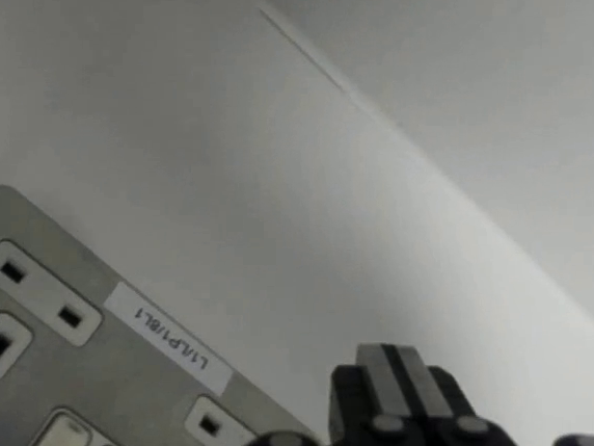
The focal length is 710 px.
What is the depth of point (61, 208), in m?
0.238
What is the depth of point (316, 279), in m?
0.288
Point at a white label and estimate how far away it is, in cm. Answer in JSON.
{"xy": [128, 305], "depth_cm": 23.9}
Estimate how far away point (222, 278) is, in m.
0.264
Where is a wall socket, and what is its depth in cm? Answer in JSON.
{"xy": [17, 372], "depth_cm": 21.1}
